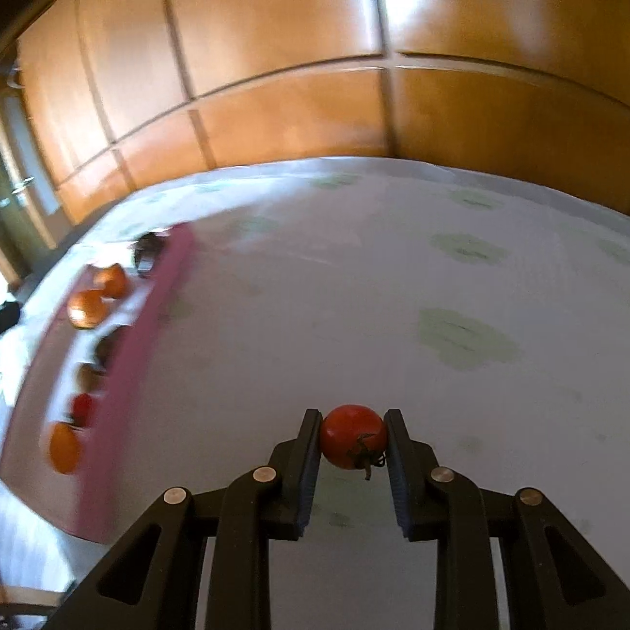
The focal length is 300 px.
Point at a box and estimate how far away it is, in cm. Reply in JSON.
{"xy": [131, 349], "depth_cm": 17.1}
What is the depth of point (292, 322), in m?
0.20
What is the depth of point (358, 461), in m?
0.10
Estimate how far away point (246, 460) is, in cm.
14.2
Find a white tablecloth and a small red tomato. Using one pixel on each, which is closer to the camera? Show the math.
White tablecloth: pixel (456, 300), depth ≈ 19.7 cm
Small red tomato: pixel (354, 436), depth ≈ 10.3 cm
Comparison: 10.3 < 19.7
Closer to the camera: small red tomato
